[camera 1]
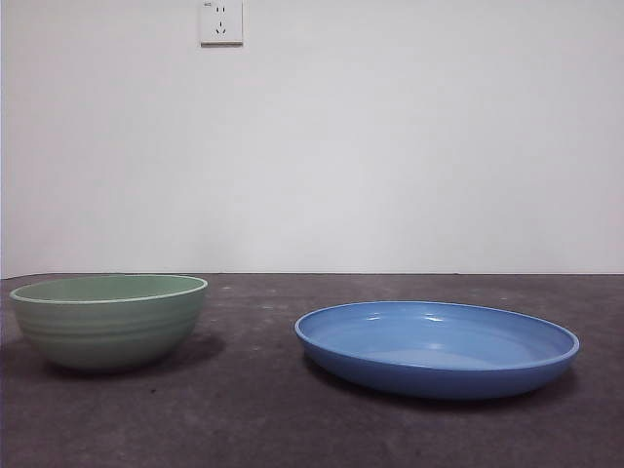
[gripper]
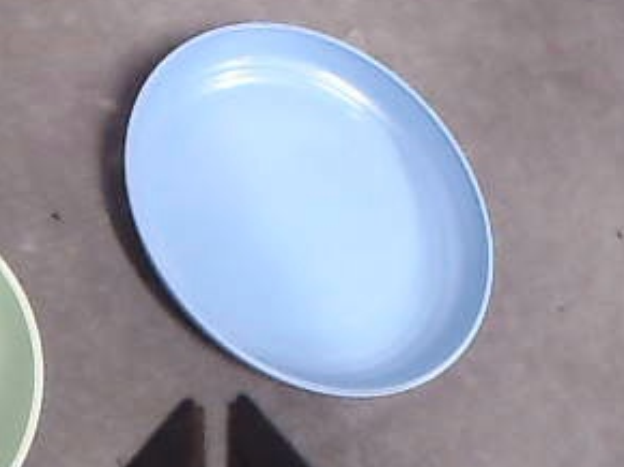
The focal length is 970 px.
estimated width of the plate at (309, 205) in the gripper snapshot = 7.9 inches.
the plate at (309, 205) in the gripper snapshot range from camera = 19.4 inches.
